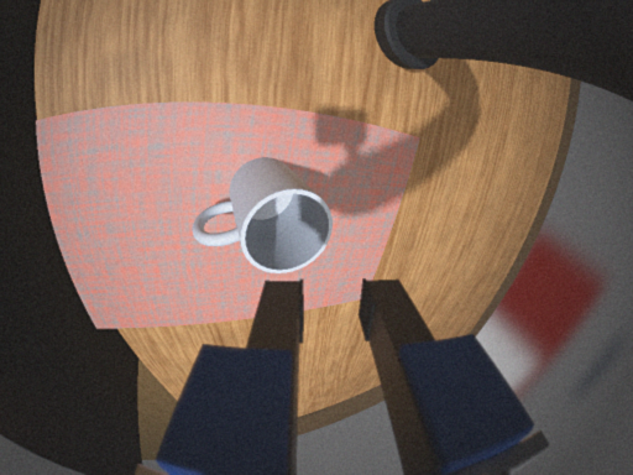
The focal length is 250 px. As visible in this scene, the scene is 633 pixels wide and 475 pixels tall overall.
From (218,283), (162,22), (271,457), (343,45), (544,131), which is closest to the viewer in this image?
(271,457)

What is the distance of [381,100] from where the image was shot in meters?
0.240

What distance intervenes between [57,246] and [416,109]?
32.58 inches

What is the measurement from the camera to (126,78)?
0.444 ft

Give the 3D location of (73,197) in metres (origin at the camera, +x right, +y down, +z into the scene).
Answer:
(-0.239, -0.039, 0.158)

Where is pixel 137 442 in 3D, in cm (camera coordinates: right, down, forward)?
(-59.5, 68.1, 46.7)

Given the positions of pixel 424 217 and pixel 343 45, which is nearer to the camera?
pixel 343 45

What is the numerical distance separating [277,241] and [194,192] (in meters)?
0.095

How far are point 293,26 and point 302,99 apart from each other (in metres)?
0.074

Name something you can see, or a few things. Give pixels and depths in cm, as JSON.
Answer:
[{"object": "mug", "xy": [277, 223], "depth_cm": 25.0}]

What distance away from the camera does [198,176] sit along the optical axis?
8.28 inches

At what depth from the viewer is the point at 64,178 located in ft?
0.477

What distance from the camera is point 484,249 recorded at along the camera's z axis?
0.546m

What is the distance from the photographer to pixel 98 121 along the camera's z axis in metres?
0.140

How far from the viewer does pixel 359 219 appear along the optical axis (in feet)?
1.038

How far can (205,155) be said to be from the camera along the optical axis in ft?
0.666

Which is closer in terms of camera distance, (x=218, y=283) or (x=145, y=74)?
(x=145, y=74)

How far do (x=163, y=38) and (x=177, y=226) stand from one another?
182 mm
